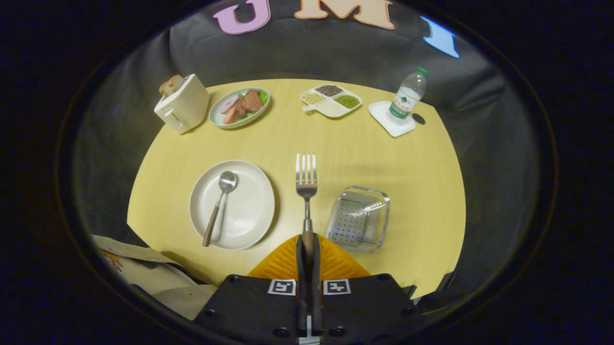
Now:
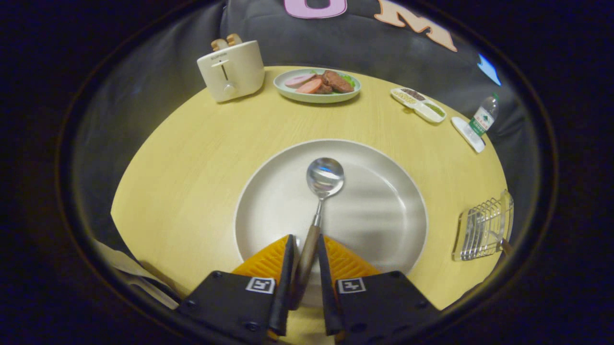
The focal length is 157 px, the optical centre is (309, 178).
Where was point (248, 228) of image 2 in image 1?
[197, 213]
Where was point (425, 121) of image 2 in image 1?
[327, 118]
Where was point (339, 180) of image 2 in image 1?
[232, 183]
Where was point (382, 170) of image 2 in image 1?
[260, 174]
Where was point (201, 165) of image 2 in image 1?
[176, 182]
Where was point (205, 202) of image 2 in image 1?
[181, 203]
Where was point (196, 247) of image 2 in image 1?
[180, 229]
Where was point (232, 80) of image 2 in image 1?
[182, 120]
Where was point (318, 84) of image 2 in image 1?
[233, 112]
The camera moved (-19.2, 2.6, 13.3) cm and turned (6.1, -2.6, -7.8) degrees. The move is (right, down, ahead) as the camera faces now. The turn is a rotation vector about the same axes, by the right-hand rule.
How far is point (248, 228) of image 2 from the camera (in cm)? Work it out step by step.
In image 1: (197, 213)
Lens distortion: too large to triangulate
Depth ≈ 15.9 cm
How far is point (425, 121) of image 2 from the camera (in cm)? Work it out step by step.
In image 1: (327, 118)
Lens distortion: too large to triangulate
Depth ≈ 28.6 cm
